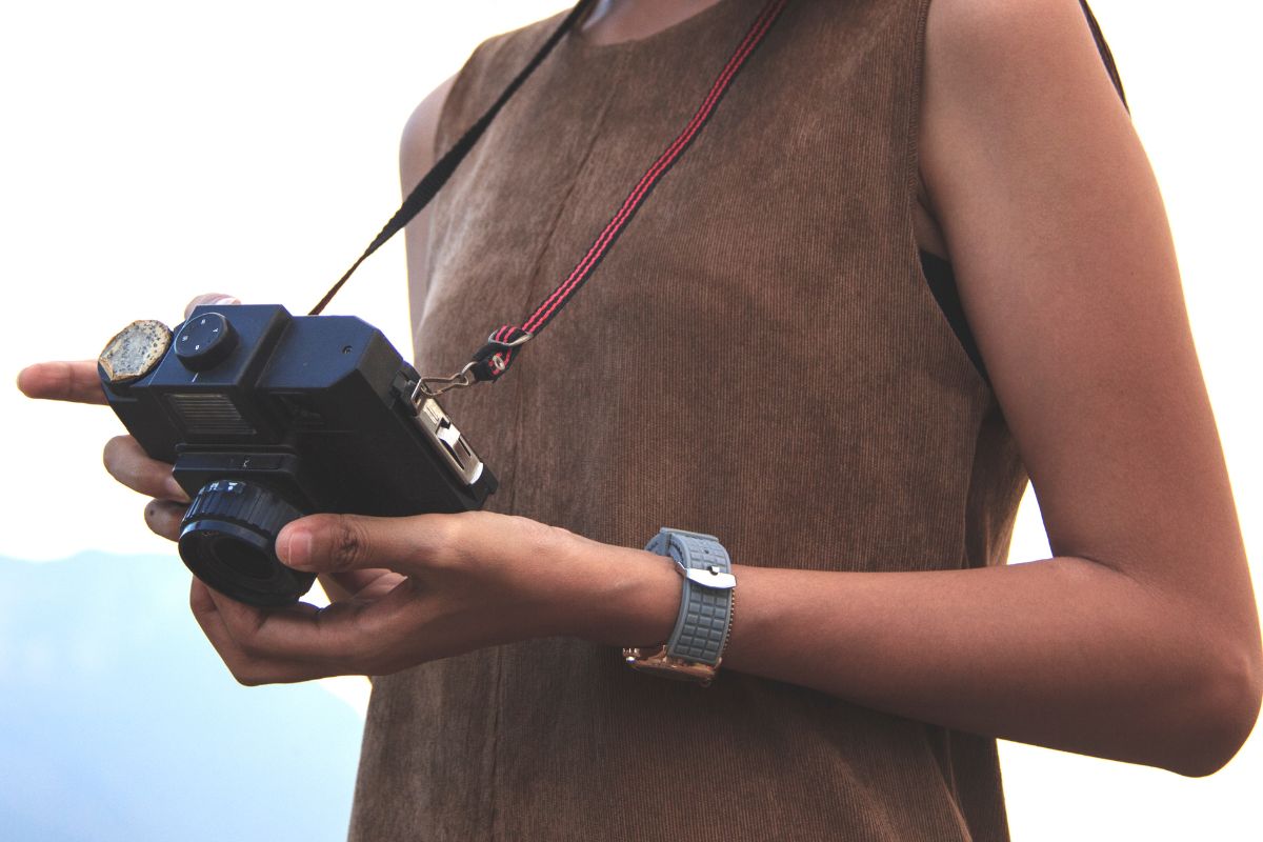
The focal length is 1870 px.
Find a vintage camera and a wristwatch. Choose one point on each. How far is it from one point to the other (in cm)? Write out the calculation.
Vintage camera: at (283, 435), depth ≈ 65.3 cm
Wristwatch: at (694, 609), depth ≈ 67.7 cm
Gap in the image plane ≈ 15.7 cm
Depth gap = 67.7 − 65.3 = 2.4 cm
Total distance = √(gap in the image plane² + depth gap²) = √(15.7² + 2.4²) = 15.9 cm
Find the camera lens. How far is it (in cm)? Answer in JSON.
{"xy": [241, 543], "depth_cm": 65.2}
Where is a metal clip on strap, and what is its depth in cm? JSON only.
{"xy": [478, 365], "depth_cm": 71.4}
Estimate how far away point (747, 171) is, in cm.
78.1
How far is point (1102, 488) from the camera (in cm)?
68.8
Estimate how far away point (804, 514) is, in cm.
74.1
